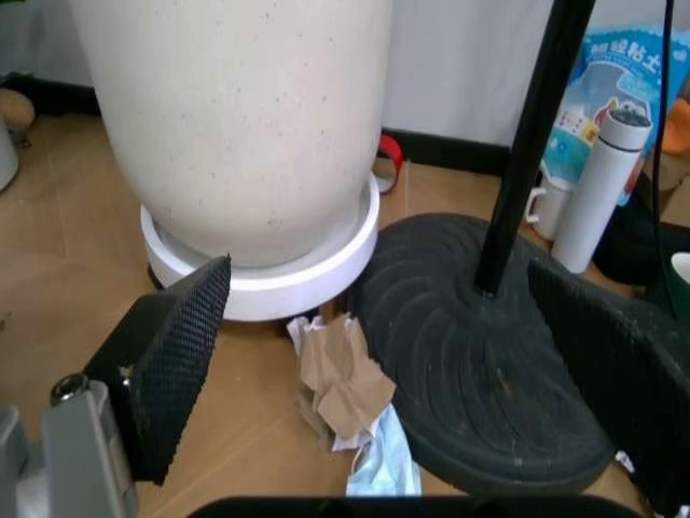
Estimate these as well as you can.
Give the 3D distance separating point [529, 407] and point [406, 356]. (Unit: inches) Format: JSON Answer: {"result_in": 6.3}
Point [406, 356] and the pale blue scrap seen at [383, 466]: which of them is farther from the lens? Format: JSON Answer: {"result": "point [406, 356]"}
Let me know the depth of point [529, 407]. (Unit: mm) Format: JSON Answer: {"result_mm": 437}
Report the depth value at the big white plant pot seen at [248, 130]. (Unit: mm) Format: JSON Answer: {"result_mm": 358}
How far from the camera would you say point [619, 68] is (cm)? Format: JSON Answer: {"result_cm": 64.7}
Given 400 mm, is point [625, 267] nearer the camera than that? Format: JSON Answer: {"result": false}
